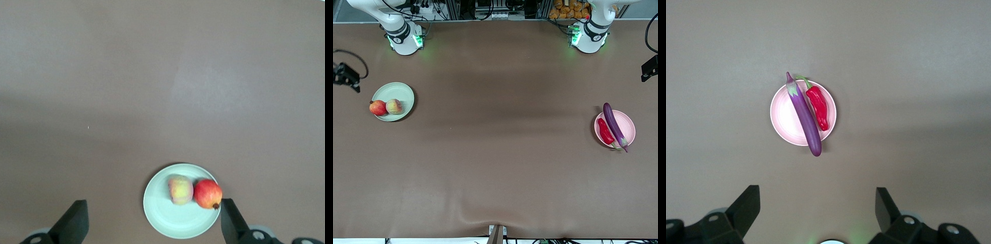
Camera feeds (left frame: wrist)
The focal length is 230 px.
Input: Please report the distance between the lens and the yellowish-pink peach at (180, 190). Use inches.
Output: That's 24.0 inches.
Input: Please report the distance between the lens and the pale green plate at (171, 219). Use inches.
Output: That's 26.1 inches.
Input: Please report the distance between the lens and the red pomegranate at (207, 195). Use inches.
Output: That's 23.7 inches.
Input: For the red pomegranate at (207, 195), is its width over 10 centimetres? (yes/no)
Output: no
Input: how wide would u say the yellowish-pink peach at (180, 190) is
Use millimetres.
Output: I'd put it at 66 millimetres.
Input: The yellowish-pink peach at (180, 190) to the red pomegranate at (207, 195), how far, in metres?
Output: It comes to 0.076 metres.
